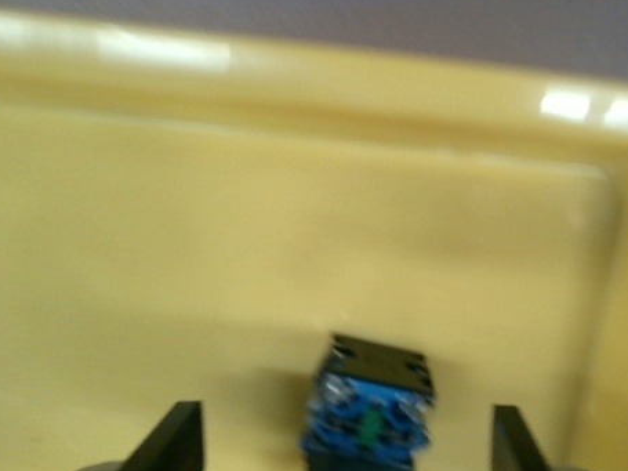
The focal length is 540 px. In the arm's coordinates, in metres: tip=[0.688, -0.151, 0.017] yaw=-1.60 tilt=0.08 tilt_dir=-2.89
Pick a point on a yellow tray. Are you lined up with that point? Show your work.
Yellow tray: at (173, 206)
Spot straight below the gripper: (352, 420)
Gap right in the picture: about -0.056 m
Gap up in the picture: about 0.064 m
Picture right, in the arm's axes = (cos(yaw), sin(yaw)) = (cos(-1.60), sin(-1.60)) = (-0.029, -1.000)
Picture up, in the arm's axes = (-sin(yaw), cos(yaw)) = (1.000, -0.029)
Move = gap right * picture right + gap up * picture up = -0.056 * (-0.029, -1.000) + 0.064 * (1.000, -0.029) = (0.066, 0.054) m
New position = tip + move = (0.688, -0.151) + (0.066, 0.054) = (0.754, -0.097) m
Length of the move = sqrt(0.066^2 + 0.054^2) = 0.085 m
Lined up (within 0.02 m)? 0.085 >= 0.02, so no
